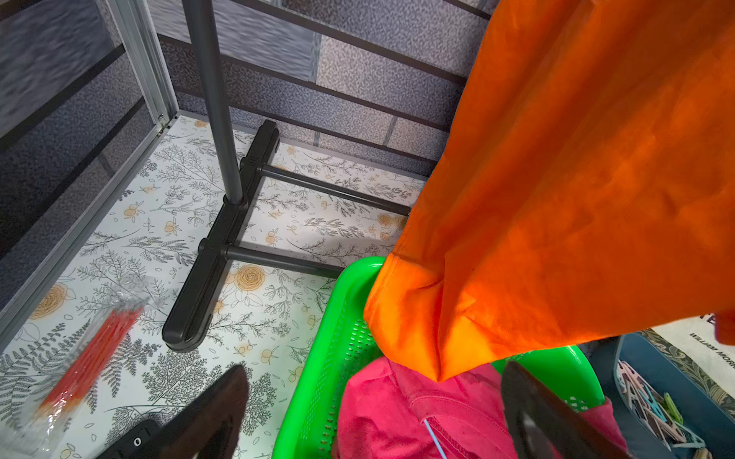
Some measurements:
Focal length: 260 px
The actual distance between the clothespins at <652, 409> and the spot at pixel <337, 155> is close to 28.6 in.
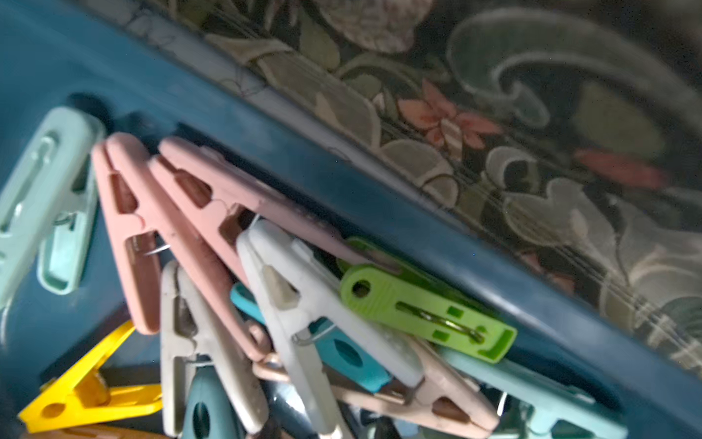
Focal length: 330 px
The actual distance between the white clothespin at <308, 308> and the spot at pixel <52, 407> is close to 4.1 in.
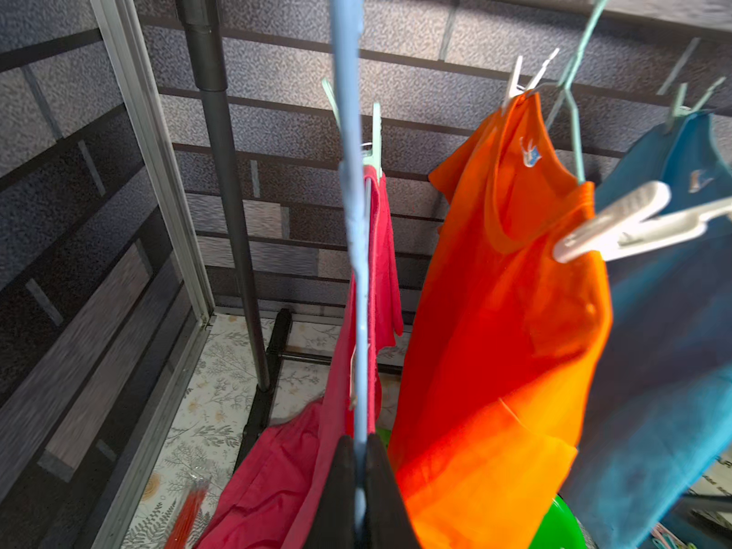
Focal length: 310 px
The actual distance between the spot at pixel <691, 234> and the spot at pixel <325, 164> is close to 19.3 in.
